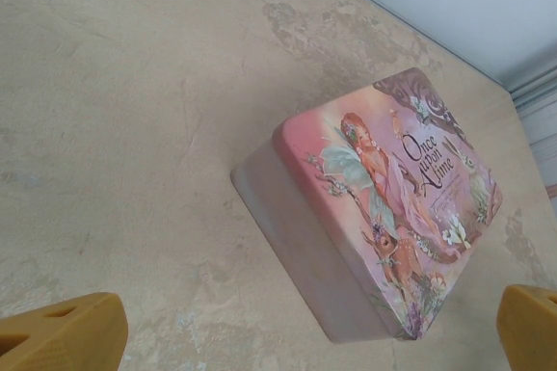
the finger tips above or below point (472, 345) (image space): above
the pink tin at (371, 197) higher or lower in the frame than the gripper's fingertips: higher
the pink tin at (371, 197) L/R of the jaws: right
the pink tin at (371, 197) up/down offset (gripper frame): down by 0.07 m
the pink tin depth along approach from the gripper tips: 0.17 m
